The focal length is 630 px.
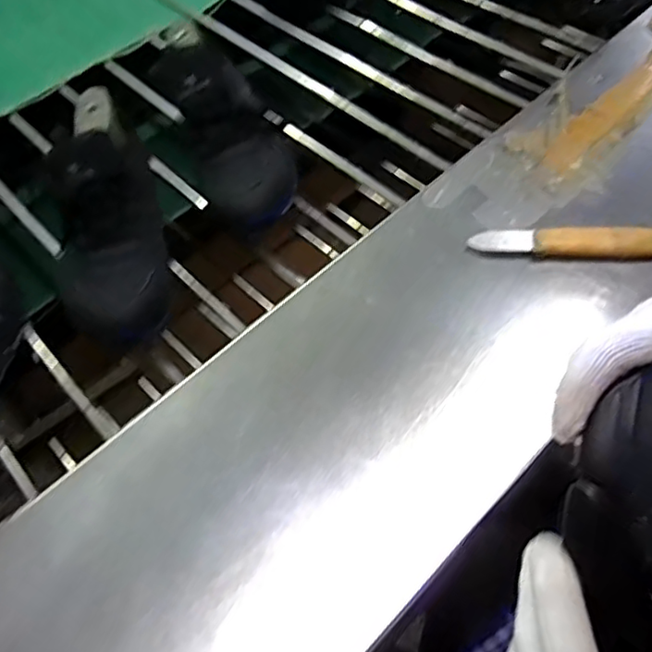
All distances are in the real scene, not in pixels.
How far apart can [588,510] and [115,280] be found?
398 mm

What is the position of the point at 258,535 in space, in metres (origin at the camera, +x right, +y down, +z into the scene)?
(-0.045, 0.142, 0.423)

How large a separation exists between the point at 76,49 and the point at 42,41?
0.142 feet

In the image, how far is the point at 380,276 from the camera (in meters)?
0.520

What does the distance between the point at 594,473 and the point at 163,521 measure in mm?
285

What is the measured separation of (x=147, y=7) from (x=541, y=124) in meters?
0.584

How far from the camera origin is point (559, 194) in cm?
57.1

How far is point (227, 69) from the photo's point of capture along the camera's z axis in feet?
2.143

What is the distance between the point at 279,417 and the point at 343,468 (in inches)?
2.44

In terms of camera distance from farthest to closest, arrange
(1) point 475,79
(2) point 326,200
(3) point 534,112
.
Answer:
(2) point 326,200 > (1) point 475,79 > (3) point 534,112

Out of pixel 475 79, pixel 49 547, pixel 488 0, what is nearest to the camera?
pixel 49 547

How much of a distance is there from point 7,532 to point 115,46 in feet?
2.097

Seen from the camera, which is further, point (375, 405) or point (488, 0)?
point (488, 0)

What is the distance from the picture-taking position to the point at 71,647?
403 mm

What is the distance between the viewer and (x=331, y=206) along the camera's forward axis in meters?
1.035

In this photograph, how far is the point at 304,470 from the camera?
1.462 ft

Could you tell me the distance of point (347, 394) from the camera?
46.9 cm

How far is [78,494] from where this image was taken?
1.469 feet

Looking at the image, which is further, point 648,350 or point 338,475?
point 338,475

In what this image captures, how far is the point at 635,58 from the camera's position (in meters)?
0.669

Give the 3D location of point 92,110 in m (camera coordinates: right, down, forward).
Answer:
(-0.213, -0.197, 0.579)

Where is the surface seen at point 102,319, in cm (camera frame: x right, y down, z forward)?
(-18.2, -0.5, 51.6)

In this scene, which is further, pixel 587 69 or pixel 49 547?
pixel 587 69
